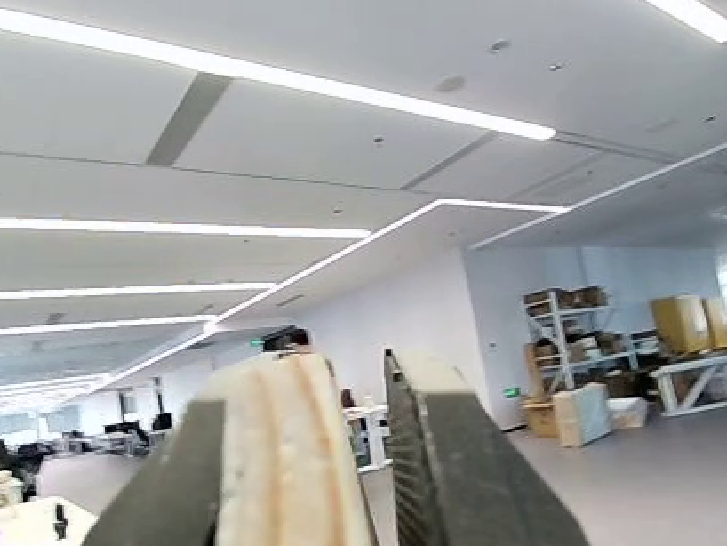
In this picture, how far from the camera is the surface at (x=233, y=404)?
Roughly 0.074 meters.
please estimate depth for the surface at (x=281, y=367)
Roughly 0.079 meters.
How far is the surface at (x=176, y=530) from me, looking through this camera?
Roughly 0.058 meters.
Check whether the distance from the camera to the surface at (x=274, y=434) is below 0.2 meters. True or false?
True.
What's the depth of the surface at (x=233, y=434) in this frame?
Roughly 0.069 meters.
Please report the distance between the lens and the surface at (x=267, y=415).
Roughly 0.072 meters.
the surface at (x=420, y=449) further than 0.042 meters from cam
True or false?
True.
